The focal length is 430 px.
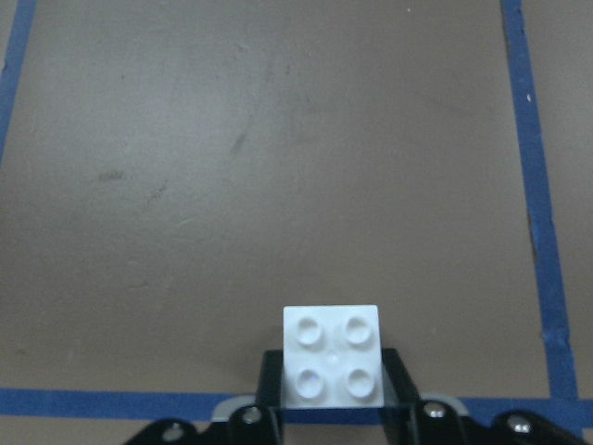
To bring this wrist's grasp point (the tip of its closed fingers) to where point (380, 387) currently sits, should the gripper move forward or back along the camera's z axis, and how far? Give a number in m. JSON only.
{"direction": "back", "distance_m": 0.023}

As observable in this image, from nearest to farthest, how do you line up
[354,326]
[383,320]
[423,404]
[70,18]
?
[423,404] < [354,326] < [383,320] < [70,18]

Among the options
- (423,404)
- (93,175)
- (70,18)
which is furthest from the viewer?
(70,18)

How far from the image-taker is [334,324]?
0.463 feet

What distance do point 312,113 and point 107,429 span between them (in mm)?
153

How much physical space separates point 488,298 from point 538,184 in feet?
0.174

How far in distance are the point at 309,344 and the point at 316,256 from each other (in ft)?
0.150

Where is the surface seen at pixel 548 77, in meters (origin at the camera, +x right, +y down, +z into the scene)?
(0.110, -0.064, 0.189)

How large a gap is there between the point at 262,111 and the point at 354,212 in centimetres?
6.3

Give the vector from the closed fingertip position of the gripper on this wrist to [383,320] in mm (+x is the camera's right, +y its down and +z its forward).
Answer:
(21, -20, 7)

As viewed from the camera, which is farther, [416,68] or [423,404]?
[416,68]

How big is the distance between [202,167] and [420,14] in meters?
0.125

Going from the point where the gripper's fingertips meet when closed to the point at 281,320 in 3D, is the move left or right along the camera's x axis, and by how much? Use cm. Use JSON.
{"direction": "left", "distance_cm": 1.9}

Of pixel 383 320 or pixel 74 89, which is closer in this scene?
pixel 383 320

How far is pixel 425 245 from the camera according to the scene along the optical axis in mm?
173

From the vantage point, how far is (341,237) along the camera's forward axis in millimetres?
177

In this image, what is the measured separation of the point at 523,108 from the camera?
0.186m

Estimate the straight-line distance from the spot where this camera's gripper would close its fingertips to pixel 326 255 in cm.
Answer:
4.7

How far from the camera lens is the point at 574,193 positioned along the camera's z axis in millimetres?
175

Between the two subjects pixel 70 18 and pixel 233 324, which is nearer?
pixel 233 324

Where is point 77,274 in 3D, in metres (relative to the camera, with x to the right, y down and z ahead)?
(-0.093, 0.022, 0.180)

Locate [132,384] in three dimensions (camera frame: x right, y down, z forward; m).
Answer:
(-0.065, 0.063, 0.167)

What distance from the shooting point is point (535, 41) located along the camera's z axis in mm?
195

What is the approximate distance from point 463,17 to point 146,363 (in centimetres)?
20.6

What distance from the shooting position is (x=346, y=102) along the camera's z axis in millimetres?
193

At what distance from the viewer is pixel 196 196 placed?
186mm

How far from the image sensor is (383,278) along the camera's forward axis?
0.561ft
